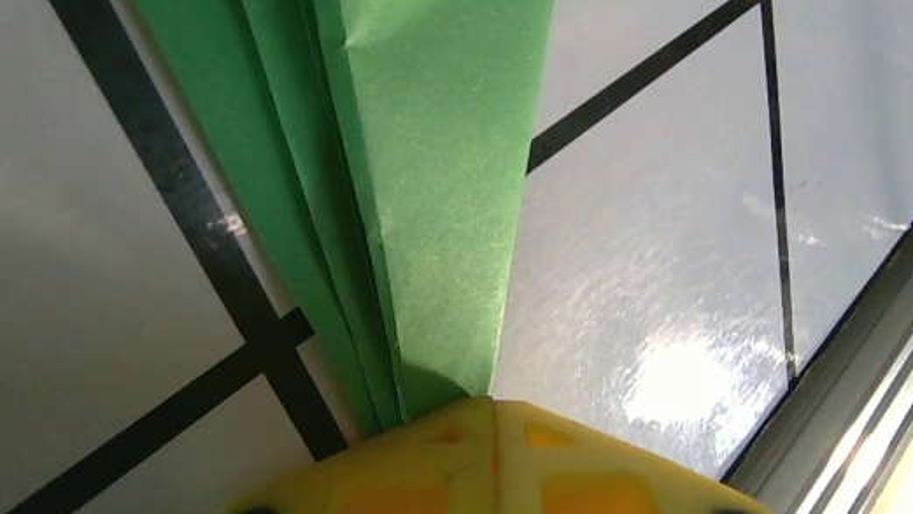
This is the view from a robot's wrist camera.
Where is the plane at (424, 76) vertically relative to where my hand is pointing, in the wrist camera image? Around 0.051m up, I think.
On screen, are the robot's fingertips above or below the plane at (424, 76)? The robot's fingertips appear below the plane at (424, 76) in the photo.
